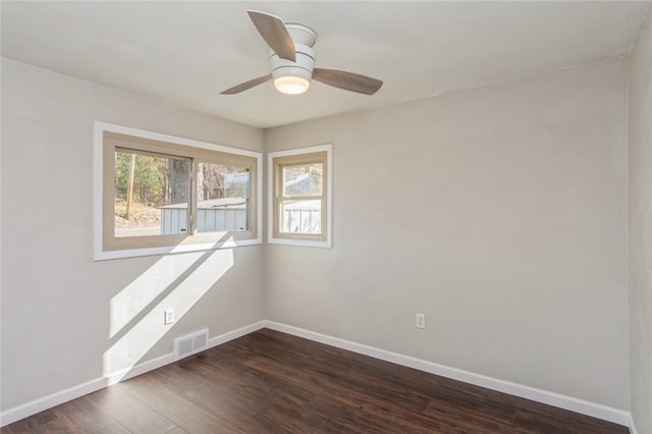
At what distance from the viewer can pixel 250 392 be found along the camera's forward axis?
9.11ft

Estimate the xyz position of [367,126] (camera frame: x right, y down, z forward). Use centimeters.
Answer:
(42, -93, 350)

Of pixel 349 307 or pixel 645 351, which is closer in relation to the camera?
pixel 645 351

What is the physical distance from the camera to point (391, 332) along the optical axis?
3355 millimetres

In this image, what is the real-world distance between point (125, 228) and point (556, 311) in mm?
3597

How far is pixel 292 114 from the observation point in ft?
12.1

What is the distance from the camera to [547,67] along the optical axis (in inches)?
98.1

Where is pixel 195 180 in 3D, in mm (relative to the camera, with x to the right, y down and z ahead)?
(-1379, -381, 3594)

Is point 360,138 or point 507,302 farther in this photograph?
point 360,138

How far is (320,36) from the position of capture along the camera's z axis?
6.67 feet

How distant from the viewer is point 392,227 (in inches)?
132

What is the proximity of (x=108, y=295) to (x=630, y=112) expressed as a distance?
411cm

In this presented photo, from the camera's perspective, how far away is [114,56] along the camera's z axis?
2.32m

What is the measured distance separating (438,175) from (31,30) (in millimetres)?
3025

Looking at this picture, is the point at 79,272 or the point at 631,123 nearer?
the point at 631,123

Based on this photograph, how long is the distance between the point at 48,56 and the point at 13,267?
1.48 meters

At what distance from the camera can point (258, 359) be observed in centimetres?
341

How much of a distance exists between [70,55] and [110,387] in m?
2.57

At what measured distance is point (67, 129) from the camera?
264 centimetres

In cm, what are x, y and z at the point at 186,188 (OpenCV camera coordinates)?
(-146, -29, 357)

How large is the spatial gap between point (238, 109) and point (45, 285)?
7.28 feet

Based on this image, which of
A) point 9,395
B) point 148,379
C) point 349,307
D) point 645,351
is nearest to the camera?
point 645,351

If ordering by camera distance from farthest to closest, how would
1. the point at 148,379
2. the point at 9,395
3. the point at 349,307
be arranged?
the point at 349,307 → the point at 148,379 → the point at 9,395
